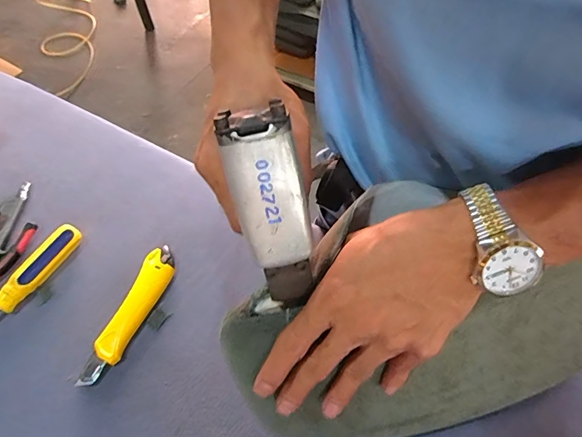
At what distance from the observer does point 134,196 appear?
575 mm

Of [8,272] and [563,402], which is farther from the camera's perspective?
[8,272]

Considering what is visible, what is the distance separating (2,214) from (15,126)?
0.188 meters

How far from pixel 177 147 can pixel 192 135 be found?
0.079 metres

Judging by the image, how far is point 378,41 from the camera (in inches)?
9.83

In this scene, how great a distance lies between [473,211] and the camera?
0.748 feet

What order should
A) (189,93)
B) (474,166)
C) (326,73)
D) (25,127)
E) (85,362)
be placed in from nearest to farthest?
(474,166) < (326,73) < (85,362) < (25,127) < (189,93)

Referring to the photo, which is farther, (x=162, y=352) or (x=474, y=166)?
(x=162, y=352)

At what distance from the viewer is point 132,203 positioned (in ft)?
1.849

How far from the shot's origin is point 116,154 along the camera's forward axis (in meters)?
0.624

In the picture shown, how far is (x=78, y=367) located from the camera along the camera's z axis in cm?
43.1

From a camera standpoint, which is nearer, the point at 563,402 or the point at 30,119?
the point at 563,402

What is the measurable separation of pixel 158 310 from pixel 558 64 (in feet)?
1.396

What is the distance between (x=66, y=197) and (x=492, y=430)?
1.895 ft

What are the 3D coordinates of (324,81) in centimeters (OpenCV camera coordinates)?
(3.1, -12.3, 37.1)

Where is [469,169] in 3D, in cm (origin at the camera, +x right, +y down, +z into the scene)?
(12.1, -3.3, 27.3)

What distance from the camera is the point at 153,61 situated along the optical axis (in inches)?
76.35

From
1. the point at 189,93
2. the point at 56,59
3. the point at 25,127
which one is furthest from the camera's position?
the point at 56,59

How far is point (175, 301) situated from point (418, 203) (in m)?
0.300

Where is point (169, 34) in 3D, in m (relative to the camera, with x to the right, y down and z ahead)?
(-0.601, -0.917, 2.095)

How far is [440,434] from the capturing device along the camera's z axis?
0.379 meters

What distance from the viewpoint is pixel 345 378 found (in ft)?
0.928

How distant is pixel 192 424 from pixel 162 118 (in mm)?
1552
